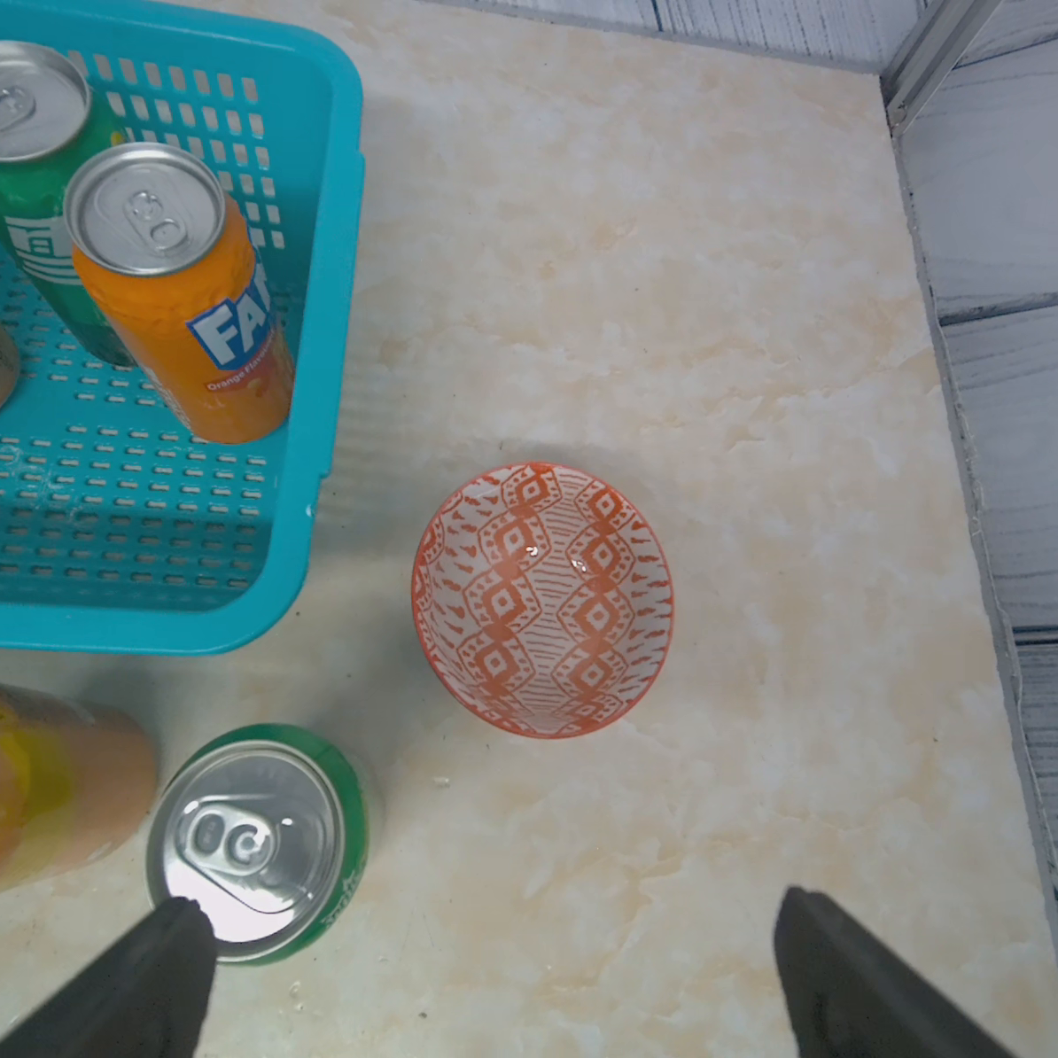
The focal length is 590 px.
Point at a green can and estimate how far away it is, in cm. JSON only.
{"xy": [258, 832], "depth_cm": 17.0}
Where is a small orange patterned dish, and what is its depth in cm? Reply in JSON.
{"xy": [541, 592], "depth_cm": 30.2}
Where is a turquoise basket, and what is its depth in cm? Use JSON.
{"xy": [63, 525], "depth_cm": 29.1}
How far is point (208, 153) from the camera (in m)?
0.29
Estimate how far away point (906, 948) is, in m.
0.29
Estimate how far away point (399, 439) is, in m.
0.33
